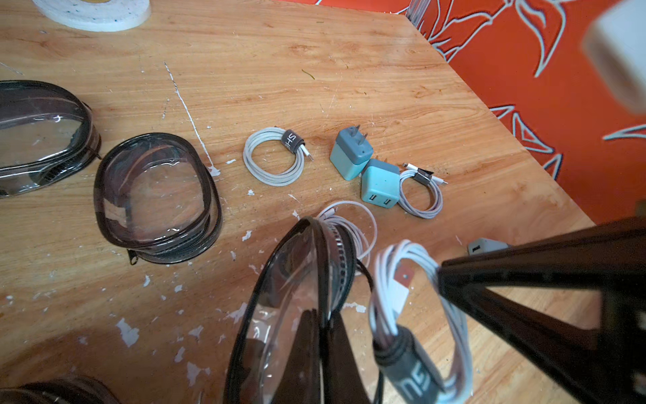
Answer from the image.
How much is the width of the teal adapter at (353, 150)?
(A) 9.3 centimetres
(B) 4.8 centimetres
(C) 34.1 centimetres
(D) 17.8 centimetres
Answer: B
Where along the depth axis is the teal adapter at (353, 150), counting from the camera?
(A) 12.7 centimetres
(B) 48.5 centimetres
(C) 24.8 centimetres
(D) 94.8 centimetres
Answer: C
